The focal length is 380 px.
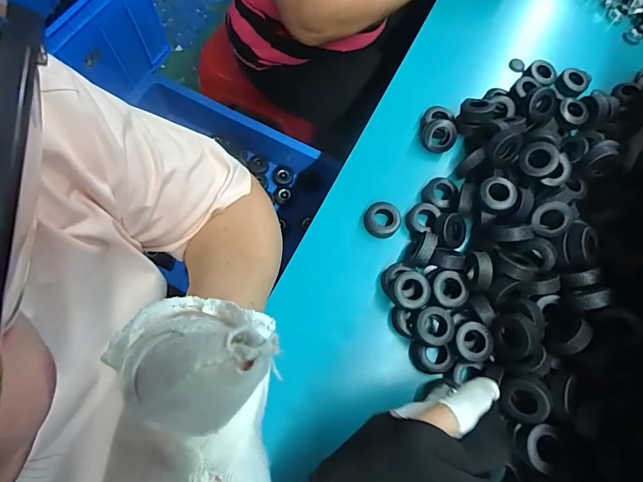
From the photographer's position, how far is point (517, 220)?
38.2cm

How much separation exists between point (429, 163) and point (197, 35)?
1.396 meters

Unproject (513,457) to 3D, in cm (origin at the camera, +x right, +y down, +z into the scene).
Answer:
(16.5, 18.7, 32.8)

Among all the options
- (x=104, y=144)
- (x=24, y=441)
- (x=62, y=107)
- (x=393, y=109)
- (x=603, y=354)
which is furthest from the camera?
(x=393, y=109)

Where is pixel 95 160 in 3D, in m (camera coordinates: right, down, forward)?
(-0.132, -0.047, 0.222)

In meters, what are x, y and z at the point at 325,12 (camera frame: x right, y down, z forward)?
(0.005, -0.281, 0.468)

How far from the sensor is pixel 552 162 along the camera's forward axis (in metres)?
0.388

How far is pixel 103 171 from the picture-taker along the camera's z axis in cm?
22.8

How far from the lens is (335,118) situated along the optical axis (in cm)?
76.6

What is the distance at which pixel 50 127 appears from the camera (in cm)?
19.8

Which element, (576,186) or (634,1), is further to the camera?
(634,1)

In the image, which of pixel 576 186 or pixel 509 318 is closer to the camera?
pixel 509 318

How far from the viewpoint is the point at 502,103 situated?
45.3 cm

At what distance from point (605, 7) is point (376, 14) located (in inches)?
14.23

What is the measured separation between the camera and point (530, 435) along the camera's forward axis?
0.317 m

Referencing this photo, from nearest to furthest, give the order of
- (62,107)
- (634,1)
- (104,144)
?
(62,107)
(104,144)
(634,1)

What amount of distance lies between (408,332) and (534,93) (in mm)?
323

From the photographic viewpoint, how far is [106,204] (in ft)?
0.754

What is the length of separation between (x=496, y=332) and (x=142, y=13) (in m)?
1.717

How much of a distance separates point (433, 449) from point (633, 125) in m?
0.489

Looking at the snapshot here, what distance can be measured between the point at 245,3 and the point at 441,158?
1.381 ft

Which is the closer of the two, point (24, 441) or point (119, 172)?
point (24, 441)

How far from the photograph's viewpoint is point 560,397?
32.5cm
